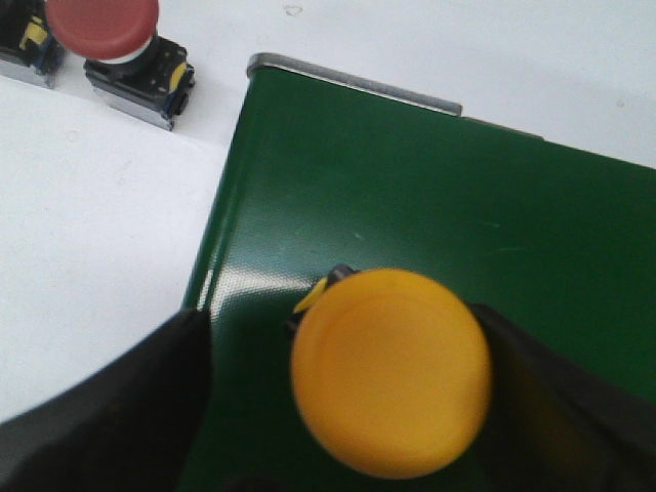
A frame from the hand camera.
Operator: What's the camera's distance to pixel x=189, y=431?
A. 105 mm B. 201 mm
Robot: A
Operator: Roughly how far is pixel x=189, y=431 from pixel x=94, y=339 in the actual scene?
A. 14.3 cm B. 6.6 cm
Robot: A
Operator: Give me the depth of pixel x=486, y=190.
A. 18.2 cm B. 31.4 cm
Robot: A
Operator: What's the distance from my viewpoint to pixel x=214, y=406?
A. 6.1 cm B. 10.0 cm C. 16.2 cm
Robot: C
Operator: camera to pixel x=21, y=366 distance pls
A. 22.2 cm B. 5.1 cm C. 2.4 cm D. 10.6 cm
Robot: A
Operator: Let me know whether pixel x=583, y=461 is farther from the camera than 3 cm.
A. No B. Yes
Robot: B
